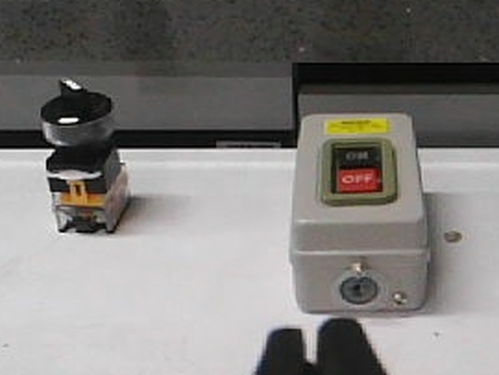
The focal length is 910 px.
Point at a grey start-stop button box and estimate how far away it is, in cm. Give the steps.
Position in the image: (359, 254)
Edges: (292, 213), (425, 213)
Size in the image = 425 - 292 = 133 px
Physical size ≈ 5.5 cm
Depth = focal length × physical size / size in the image = 910 × 5.5 / 133 = 37.6 cm
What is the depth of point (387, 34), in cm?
48.8
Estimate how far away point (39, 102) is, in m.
0.536
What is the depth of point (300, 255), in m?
0.381
